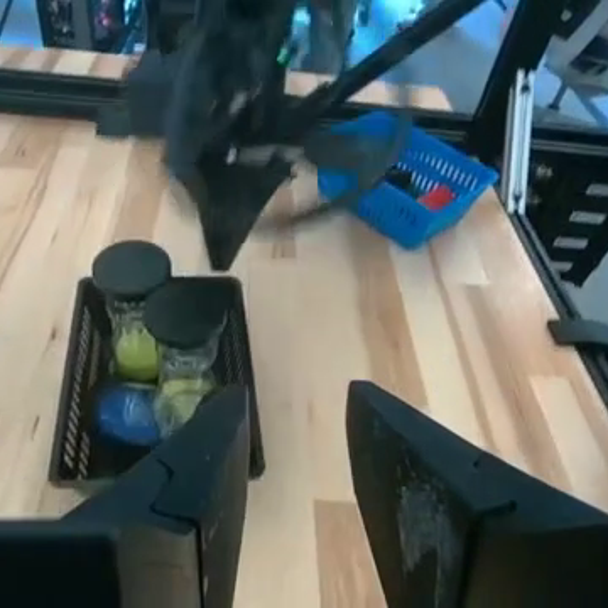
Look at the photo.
Q1. Pulling the black lid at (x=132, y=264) toward the side edge of the photo it's closest to: left or right?
A1. left

Q2. Is the left half of the image free of the black lid?
A2. no

